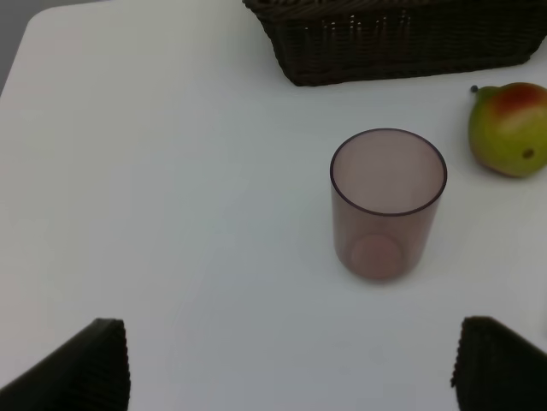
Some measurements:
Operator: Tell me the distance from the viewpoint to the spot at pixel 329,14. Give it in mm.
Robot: 377 mm.
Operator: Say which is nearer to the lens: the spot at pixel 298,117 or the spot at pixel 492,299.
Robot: The spot at pixel 492,299.
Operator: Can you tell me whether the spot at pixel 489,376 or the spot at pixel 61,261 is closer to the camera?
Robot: The spot at pixel 489,376.
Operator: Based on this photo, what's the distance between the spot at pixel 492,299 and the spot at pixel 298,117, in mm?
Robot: 217 mm.
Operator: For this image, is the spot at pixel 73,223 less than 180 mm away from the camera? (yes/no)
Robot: No.
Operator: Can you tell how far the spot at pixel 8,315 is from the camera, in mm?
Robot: 364 mm.
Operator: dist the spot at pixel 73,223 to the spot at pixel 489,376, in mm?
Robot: 363 mm.
